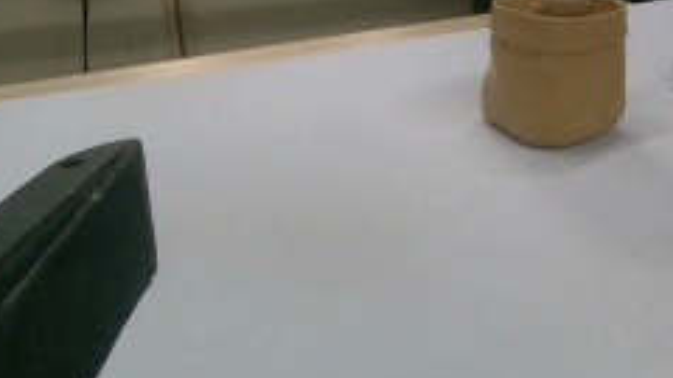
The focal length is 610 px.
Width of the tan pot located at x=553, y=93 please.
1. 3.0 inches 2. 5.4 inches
1
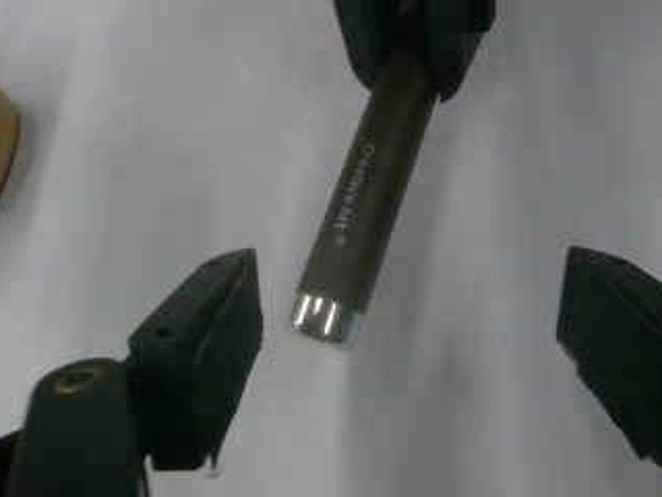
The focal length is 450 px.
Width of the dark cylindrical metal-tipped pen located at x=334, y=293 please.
0.7 inches
